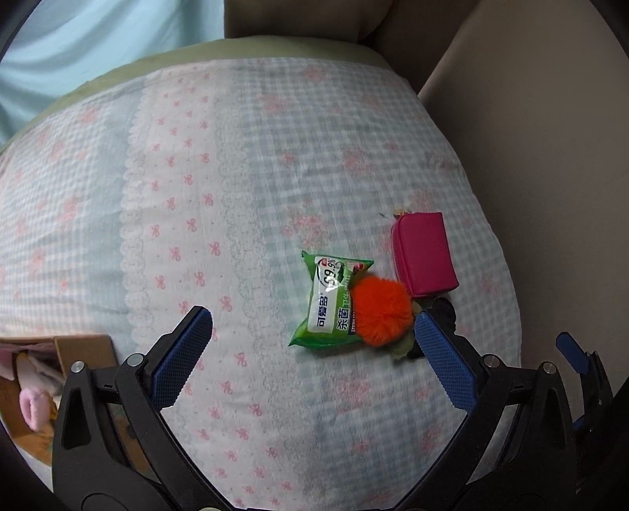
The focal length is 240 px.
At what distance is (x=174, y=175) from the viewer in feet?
0.862

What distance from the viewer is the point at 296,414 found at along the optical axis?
0.213 metres

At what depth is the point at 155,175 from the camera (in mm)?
258

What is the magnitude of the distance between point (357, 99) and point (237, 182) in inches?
10.12

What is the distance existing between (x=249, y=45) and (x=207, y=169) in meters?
0.339

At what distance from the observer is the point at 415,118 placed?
0.379 metres

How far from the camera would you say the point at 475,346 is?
26.9cm

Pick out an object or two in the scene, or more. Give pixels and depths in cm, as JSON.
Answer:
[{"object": "bedspread", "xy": [196, 196], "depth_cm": 26.2}, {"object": "green wipes packet", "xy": [330, 301], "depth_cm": 21.0}]

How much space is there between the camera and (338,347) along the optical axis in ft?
0.800

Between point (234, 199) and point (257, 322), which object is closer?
point (257, 322)

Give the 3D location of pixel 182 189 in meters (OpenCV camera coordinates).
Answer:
(-0.162, -0.063, 0.260)

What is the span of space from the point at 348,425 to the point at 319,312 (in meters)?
0.152

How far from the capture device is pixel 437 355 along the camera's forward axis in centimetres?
8.3

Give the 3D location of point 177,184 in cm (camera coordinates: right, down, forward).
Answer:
(-17.2, -6.9, 26.0)

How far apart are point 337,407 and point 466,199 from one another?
0.364 meters

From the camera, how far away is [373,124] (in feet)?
1.152

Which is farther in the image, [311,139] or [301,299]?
[311,139]

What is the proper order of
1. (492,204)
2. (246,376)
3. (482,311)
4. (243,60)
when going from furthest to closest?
1. (492,204)
2. (243,60)
3. (482,311)
4. (246,376)
